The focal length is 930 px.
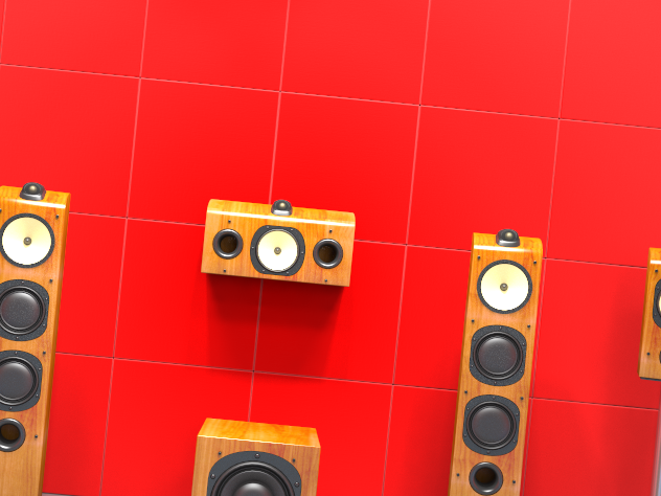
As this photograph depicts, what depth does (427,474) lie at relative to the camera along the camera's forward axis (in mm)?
3291

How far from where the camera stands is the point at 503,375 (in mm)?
2790

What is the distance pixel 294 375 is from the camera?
3281mm

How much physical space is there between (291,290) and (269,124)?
0.60m

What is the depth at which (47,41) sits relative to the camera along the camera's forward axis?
3277mm

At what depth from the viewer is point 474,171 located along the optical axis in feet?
11.0

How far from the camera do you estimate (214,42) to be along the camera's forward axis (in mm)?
3310

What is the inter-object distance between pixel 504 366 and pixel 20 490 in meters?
1.48

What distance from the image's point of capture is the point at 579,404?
131 inches

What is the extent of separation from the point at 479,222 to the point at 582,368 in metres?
0.64

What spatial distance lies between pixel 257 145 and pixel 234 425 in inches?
39.7

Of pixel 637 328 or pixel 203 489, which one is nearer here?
pixel 203 489

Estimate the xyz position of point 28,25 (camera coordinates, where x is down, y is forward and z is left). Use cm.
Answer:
(-79, 327, 107)

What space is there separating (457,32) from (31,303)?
1.75 metres

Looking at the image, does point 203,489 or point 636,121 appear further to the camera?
point 636,121

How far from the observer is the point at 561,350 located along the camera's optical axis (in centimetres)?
334

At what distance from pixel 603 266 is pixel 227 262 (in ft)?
4.43

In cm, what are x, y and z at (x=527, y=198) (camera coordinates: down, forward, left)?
(-18, 335, -70)

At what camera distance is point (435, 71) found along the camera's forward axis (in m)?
3.35

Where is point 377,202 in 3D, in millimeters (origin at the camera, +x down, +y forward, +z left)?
(-161, 3320, -164)

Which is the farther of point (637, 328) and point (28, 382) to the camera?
point (637, 328)
